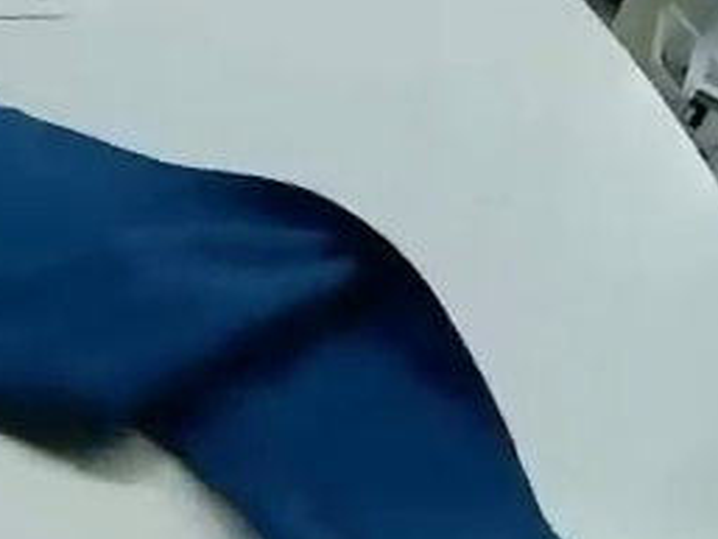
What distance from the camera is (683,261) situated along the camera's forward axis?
27.5 centimetres

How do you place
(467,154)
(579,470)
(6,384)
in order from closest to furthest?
1. (6,384)
2. (579,470)
3. (467,154)

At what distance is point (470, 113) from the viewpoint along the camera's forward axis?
33.2 cm

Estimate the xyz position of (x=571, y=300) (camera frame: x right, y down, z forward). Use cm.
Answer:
(8.7, 1.1, 23.1)

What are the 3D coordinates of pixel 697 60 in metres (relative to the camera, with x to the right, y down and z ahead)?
(1.147, -0.748, 1.689)

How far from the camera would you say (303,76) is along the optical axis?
0.32 metres

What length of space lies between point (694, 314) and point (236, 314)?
209 mm

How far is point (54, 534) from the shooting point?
12.6 cm

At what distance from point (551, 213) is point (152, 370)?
0.654 ft

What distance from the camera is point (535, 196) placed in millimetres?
282

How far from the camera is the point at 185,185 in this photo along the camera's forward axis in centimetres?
21.8

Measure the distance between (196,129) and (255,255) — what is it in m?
0.10

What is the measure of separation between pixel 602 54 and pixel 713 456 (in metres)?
0.42

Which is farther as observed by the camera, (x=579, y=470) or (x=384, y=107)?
(x=384, y=107)

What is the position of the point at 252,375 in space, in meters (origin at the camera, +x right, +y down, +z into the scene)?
(-0.030, 0.030, 0.165)

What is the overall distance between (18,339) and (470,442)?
0.458 feet

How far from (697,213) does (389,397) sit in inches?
10.22

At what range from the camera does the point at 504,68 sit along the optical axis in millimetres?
399

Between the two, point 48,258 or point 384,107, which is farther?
point 384,107

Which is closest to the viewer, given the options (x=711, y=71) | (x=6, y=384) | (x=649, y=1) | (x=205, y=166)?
(x=6, y=384)

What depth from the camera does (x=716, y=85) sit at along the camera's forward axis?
5.710ft

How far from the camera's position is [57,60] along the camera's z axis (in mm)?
301
